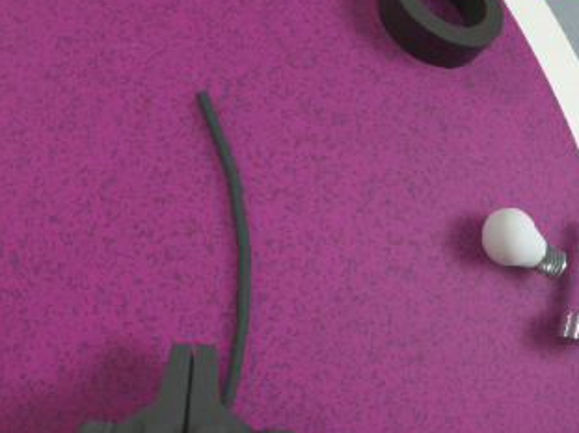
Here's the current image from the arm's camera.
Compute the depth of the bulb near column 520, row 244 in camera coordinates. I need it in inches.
The estimated depth of the bulb near column 520, row 244 from the camera is 5.5 in.
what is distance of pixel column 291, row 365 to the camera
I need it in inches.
Relative to the camera, pixel column 291, row 365 sits at a depth of 5.6 in.
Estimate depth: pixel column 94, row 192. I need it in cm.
The camera sees pixel column 94, row 192 at a depth of 14.2 cm.
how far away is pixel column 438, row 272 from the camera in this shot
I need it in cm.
The camera is separated from pixel column 438, row 272 by 15.5 cm.
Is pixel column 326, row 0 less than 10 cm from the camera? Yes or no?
No
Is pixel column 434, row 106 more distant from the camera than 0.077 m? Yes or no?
Yes
